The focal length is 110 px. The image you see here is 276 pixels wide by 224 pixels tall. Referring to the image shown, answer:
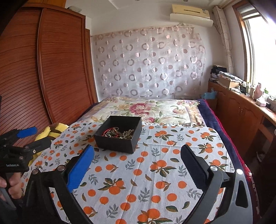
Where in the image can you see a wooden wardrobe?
(43, 69)

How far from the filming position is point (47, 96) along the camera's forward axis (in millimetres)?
689

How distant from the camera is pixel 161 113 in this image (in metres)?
1.11

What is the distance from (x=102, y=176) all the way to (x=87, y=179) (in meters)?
0.05

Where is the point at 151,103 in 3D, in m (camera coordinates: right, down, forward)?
(0.187, -0.170, 1.360)

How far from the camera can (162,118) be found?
1001 mm

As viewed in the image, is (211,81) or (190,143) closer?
(190,143)

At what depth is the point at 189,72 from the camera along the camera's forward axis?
1790mm

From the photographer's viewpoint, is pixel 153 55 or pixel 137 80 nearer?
pixel 153 55

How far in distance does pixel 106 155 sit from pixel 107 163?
3.4 cm

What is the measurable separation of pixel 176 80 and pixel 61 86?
1958 millimetres

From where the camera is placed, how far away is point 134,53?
72.94 inches

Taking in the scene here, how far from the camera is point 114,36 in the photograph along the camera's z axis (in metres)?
1.73

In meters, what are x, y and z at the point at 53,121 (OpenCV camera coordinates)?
(-0.795, 0.049, 0.776)

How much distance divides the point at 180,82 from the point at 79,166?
2197mm

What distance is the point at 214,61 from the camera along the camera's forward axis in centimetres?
153.9

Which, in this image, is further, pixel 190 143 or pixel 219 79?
pixel 219 79

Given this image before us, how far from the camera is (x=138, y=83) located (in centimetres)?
212.4
